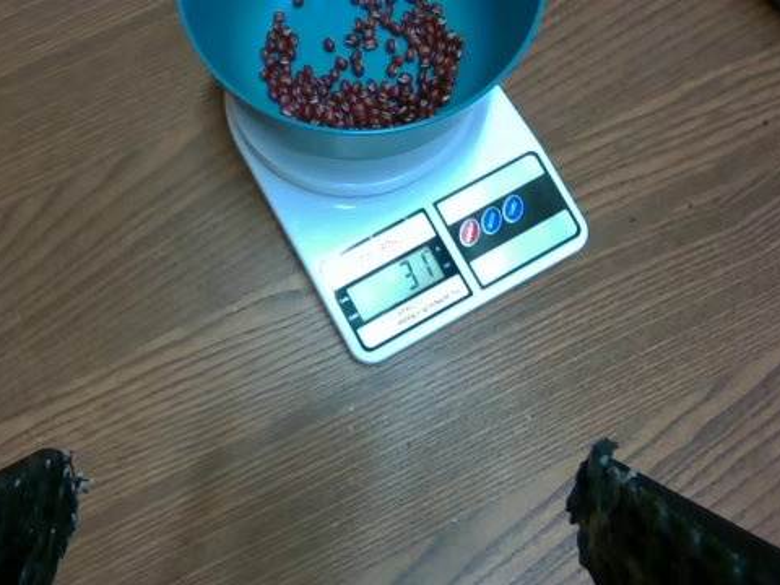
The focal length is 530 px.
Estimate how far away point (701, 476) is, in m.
0.283
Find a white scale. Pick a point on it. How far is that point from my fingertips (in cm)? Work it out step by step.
Where the fingertips would meet: pixel (327, 480), depth ≈ 9.5 cm
White scale: pixel (421, 228), depth ≈ 29.5 cm
Ahead = object depth - fingertip depth = 29.5 - 9.5 = 20.0 cm
Right of the fingertips ≈ 5.0 cm
Down from the fingertips ≈ -7.0 cm
Distance = sqrt(ahead^2 + right^2 + down^2) = sqrt(20.0^2 + 5.0^2 + (-7.0)^2) = 21.8 cm
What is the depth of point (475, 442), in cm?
29.0
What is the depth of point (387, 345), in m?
0.288
